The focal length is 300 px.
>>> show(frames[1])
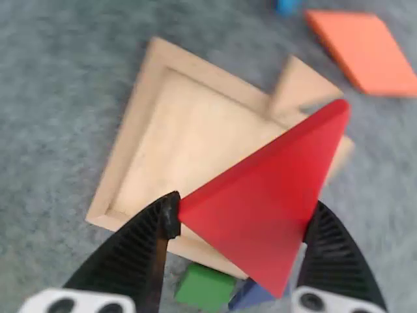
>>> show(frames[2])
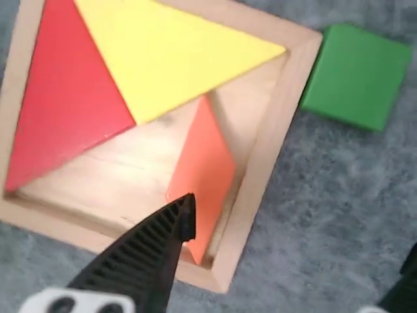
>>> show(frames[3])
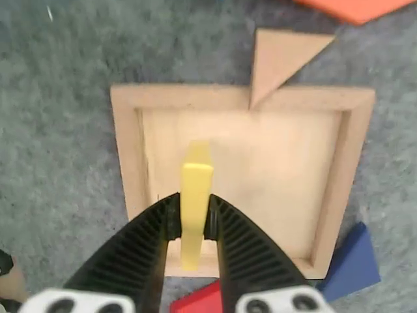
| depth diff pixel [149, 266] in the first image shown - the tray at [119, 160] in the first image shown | -94 mm |
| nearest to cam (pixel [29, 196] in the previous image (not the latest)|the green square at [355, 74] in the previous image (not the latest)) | the green square at [355, 74] in the previous image (not the latest) |
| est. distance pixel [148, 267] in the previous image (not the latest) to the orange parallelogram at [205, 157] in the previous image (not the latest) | 62 mm |
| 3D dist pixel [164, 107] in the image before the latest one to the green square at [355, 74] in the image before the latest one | 81 mm |
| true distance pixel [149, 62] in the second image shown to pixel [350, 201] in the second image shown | 111 mm |
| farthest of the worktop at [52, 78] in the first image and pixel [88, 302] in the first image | the worktop at [52, 78] in the first image |
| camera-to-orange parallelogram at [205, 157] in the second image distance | 138 mm |
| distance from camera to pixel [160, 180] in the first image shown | 197 mm |
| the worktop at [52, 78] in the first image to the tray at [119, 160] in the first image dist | 57 mm |
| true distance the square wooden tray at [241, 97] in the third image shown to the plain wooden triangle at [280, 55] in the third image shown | 27 mm |
